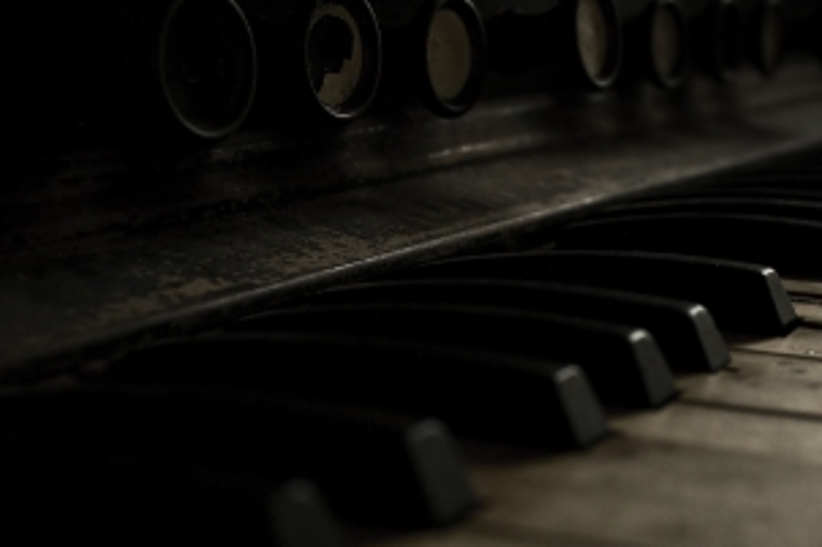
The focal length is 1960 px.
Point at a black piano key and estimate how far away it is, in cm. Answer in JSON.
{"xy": [390, 379], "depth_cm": 28.4}
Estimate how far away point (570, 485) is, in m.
0.26
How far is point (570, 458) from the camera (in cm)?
27.2
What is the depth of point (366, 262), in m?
0.36
